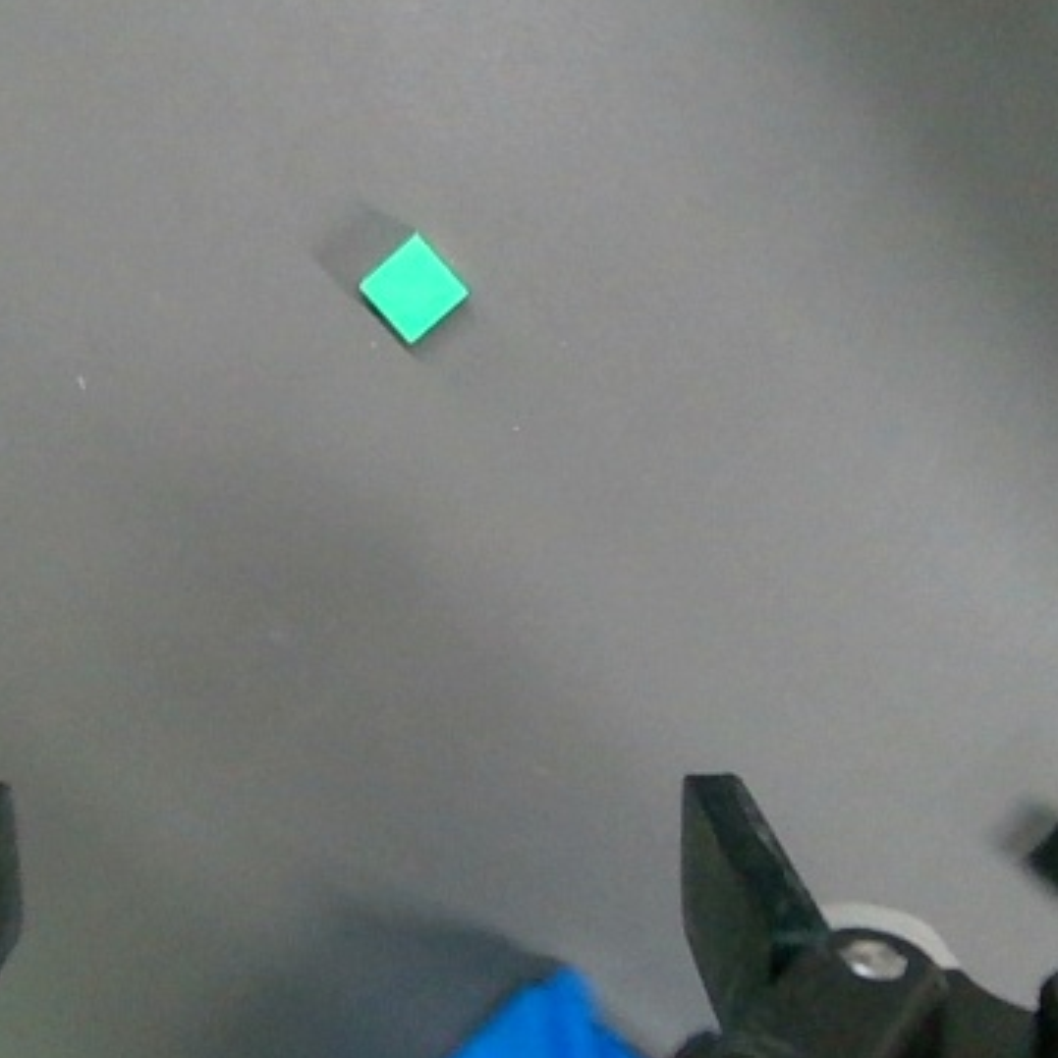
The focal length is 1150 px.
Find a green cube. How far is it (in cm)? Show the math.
Location: (411, 290)
Opposite edges: (385, 315), (444, 262)
Size in the image = √((444 - 385)² + (315 - 262)²) = 79 px
Real size ≈ 3.7 cm
Distance from the camera = focal length · real size / size in the image = 1150 · 3.7 / 79 = 53.9 cm
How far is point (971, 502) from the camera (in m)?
0.569
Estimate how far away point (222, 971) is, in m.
0.628
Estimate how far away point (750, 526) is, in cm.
57.2
